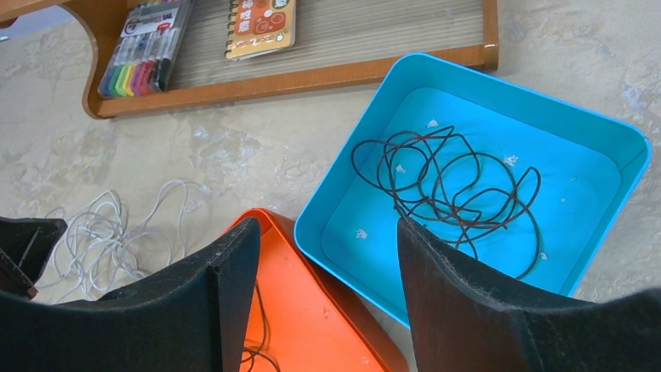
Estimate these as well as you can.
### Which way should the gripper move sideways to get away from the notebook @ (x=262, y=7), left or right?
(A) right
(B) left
A

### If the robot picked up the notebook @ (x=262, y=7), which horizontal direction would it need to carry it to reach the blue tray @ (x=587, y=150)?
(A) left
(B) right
B

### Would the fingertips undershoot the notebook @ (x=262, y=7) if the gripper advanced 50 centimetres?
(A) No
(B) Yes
A

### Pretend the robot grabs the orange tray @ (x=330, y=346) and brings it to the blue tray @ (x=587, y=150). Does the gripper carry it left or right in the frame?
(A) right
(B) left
A

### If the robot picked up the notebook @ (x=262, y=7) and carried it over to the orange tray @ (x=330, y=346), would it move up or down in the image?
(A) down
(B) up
A

